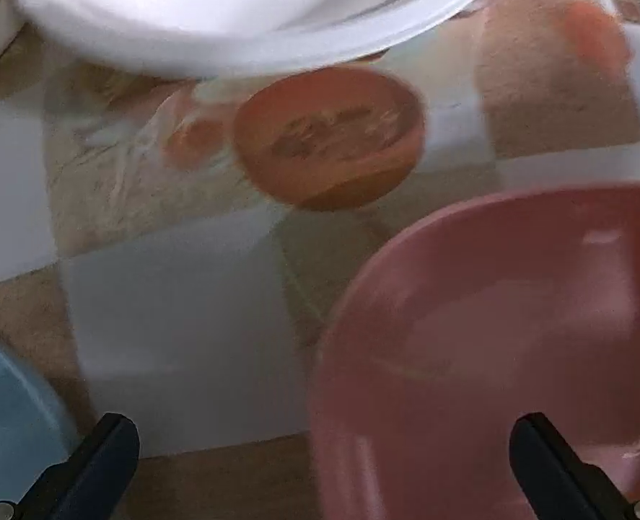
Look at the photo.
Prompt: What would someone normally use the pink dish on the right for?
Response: It is normally used for holding or serving food.

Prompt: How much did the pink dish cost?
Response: I can't tell the price of the pink dish from the photo.

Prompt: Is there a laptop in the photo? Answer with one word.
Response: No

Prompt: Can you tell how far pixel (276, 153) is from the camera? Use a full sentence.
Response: In this image, the depth of pixel (276, 153) is roughly 6 in.

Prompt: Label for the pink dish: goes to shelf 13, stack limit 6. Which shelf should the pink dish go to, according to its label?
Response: The pink dish should go to shelf 13.

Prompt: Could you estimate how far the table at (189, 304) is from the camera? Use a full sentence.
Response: The z-distance from the camera to the table at (189, 304) is 6 in.

